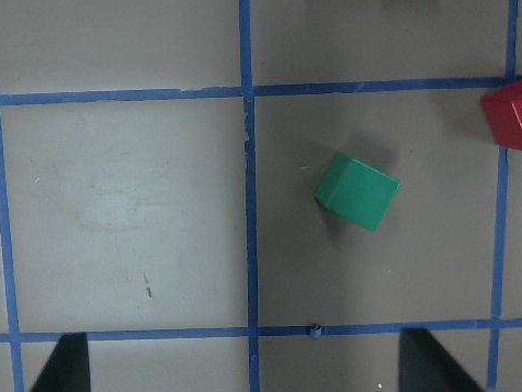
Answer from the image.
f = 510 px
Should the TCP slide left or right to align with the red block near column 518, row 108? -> Right
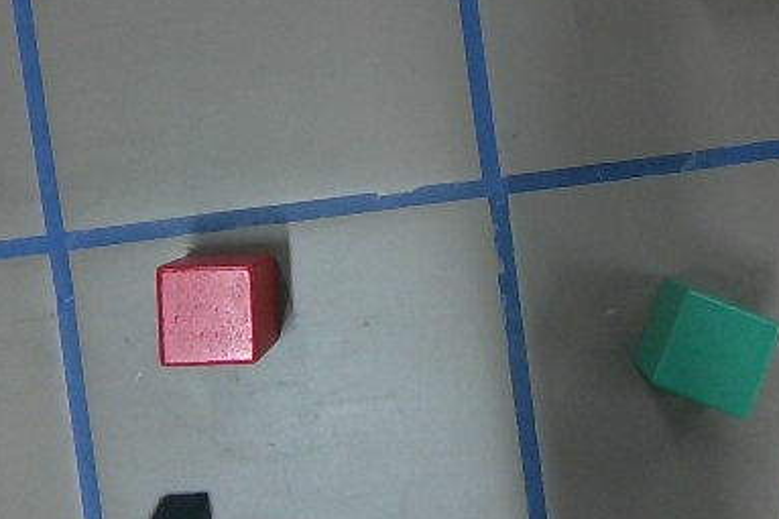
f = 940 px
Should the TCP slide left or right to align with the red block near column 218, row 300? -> Left
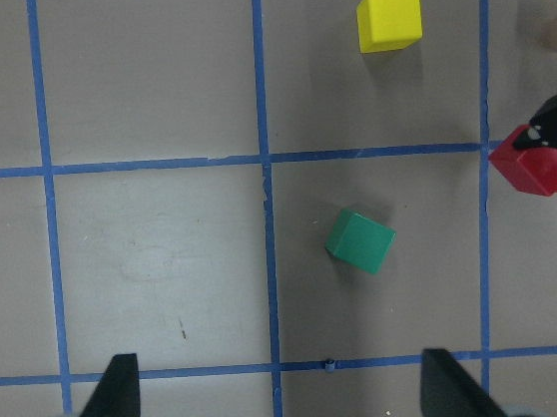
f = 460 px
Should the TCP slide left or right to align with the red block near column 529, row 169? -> Right
